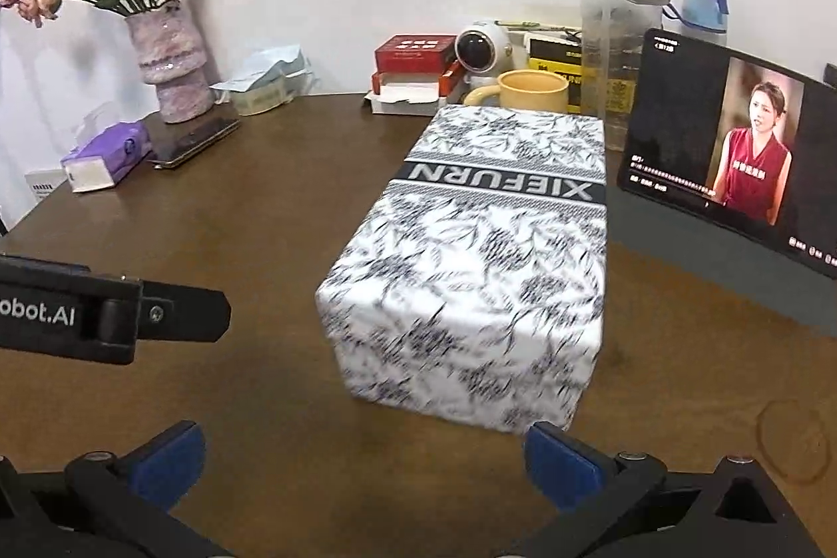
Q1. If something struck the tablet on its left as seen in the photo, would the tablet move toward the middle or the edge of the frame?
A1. the edge

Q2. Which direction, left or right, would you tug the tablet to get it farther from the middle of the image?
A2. right

